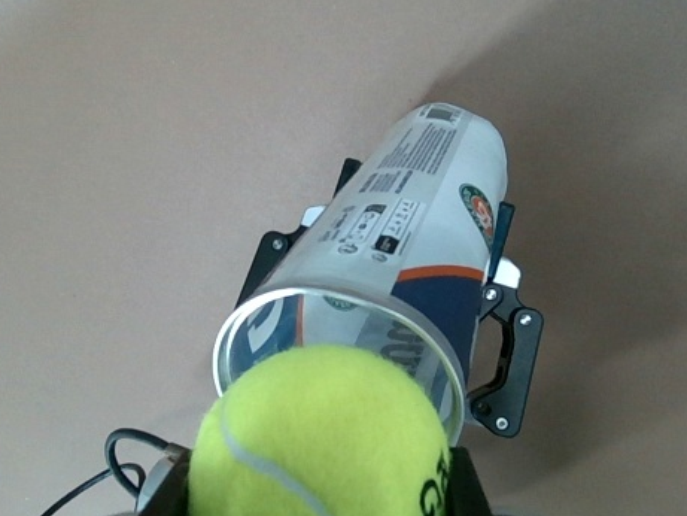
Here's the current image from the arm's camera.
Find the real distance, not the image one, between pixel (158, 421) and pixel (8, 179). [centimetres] My estimate is 24.2 centimetres.
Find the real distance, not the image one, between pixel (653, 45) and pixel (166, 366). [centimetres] My estimate is 42.0 centimetres.
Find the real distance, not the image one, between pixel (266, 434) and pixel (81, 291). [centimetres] My estimate is 41.7 centimetres.
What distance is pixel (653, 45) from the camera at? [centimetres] 27.3 centimetres or so.
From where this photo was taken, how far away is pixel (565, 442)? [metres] Roughly 0.385 metres.
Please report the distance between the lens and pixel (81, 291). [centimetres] It's 48.7 centimetres away.
